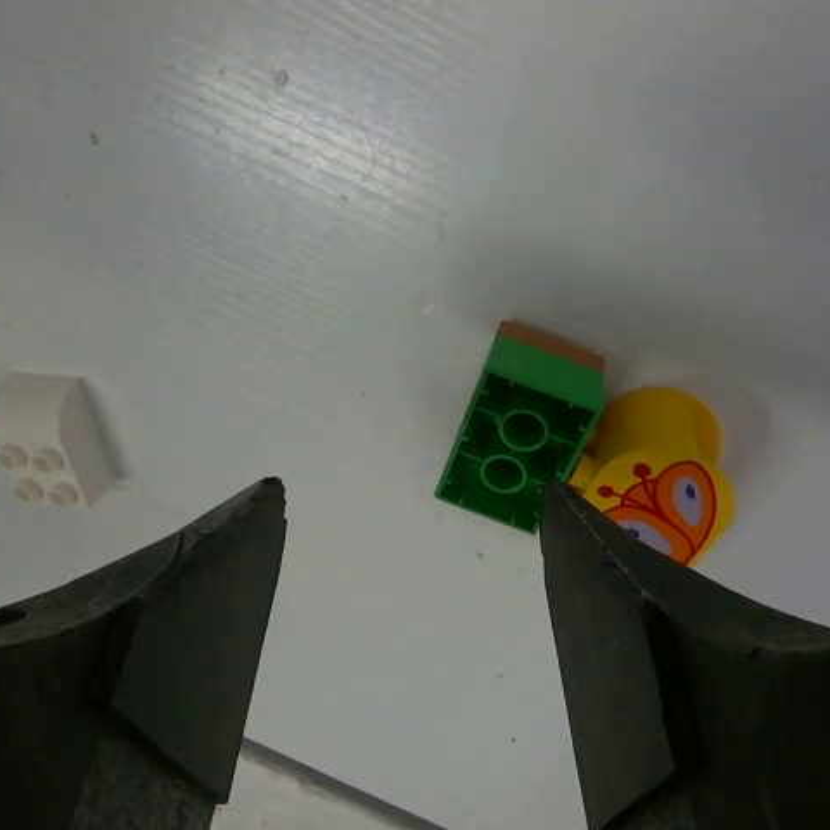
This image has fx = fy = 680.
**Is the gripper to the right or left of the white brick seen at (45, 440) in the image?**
right

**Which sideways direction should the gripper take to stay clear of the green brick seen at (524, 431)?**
left

